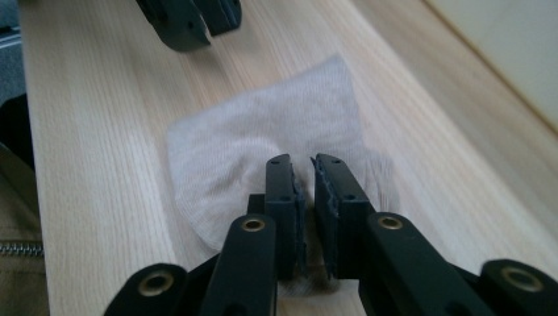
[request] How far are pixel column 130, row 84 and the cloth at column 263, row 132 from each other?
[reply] 0.086 meters
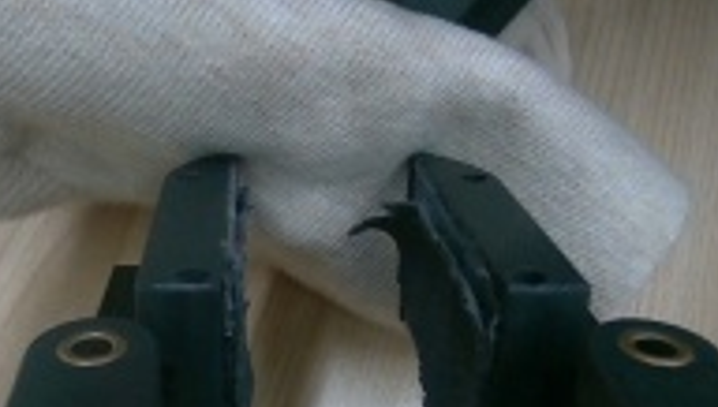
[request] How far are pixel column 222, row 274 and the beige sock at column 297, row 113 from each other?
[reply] 0.024 meters
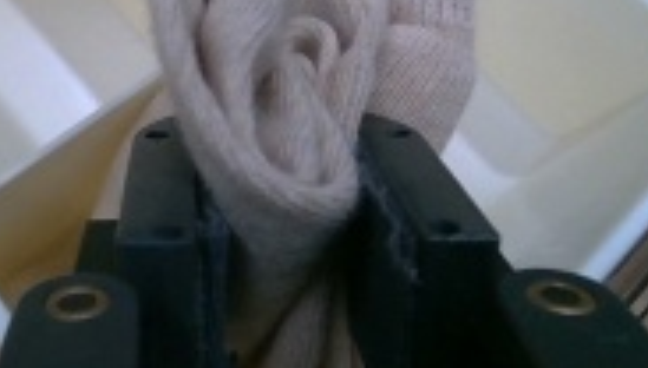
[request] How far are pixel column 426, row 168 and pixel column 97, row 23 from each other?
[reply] 0.107 meters
